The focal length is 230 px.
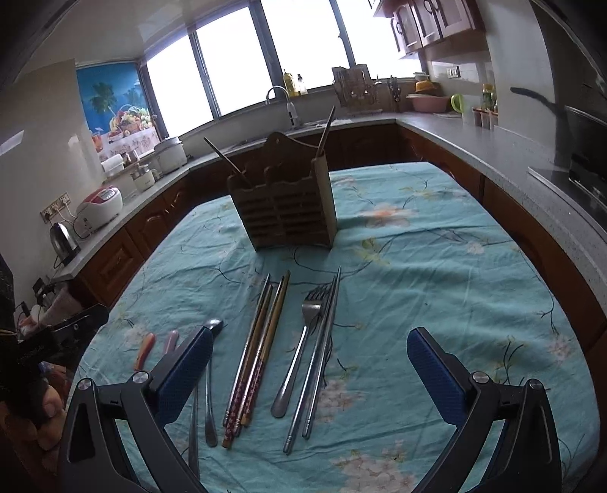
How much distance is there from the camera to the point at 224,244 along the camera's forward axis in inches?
16.66

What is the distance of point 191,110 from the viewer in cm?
160.8

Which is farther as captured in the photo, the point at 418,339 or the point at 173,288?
the point at 173,288

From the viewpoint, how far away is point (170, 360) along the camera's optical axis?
2.89 inches

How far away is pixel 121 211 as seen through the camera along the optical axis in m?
0.999

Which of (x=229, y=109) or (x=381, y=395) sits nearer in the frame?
(x=381, y=395)

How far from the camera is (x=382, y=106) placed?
50.95 inches

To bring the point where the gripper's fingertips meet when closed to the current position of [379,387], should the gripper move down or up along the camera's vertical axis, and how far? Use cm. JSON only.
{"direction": "down", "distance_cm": 7.1}

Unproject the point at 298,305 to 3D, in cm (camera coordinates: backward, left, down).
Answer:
(-26.8, 1.1, 5.3)

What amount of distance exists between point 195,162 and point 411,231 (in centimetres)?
160.9

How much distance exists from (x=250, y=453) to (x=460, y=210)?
0.439 metres

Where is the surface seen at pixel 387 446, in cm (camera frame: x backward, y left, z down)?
(-12.6, -6.0, 14.1)

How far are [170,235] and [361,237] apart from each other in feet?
1.619

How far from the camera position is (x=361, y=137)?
111.6 cm

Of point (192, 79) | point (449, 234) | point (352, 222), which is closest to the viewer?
point (449, 234)

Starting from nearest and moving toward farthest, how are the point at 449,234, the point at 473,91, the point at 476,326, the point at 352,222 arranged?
the point at 476,326 → the point at 449,234 → the point at 352,222 → the point at 473,91

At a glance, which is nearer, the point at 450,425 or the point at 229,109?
the point at 450,425

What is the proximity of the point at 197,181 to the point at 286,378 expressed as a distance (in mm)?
1527

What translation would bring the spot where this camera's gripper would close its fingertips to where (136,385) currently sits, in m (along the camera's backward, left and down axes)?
(0.075, 0.059, 0.006)

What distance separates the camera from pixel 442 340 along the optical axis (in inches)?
7.16

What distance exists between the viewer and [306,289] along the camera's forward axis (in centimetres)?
28.4

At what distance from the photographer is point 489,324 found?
17.2cm

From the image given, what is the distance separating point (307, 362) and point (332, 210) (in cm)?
22.3

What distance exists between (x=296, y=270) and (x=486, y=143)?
67.6cm

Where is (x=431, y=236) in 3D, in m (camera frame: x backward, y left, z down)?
(-0.299, -0.176, -0.034)

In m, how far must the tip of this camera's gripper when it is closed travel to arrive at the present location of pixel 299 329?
0.117

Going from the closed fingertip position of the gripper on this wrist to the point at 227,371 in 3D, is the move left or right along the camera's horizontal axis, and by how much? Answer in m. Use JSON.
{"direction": "left", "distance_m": 0.085}
